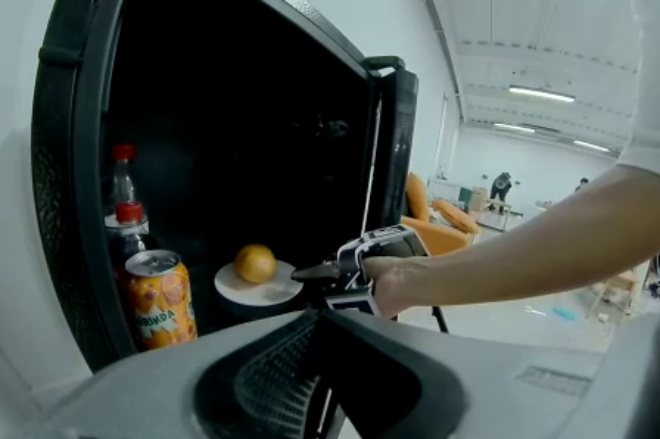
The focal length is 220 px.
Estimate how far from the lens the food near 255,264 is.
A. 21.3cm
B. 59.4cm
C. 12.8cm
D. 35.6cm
D.
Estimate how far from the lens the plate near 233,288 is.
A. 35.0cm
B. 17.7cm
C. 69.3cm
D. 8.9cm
A.
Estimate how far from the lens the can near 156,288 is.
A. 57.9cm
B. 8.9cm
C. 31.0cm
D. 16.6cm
D.
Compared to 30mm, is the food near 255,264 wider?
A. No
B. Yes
B.
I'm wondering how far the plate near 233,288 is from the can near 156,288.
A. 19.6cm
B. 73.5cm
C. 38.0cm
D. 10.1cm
A.
